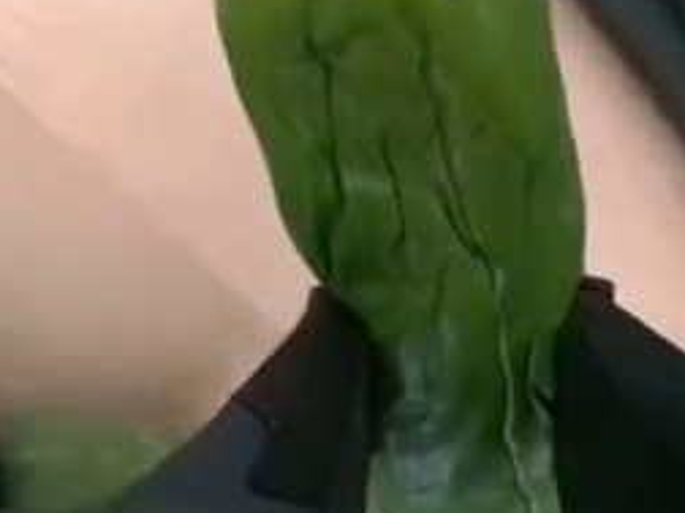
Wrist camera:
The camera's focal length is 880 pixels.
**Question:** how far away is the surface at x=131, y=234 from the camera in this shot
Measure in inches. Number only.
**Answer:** 7.3

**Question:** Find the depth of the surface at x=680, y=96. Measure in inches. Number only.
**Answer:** 7.2

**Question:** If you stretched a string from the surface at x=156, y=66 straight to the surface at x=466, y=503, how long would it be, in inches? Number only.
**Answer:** 4.4

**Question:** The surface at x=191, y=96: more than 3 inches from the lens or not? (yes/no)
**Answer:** yes

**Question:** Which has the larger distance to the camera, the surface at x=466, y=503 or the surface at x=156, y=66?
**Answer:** surface at x=156, y=66

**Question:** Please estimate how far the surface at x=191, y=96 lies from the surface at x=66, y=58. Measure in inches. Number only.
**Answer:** 1.0

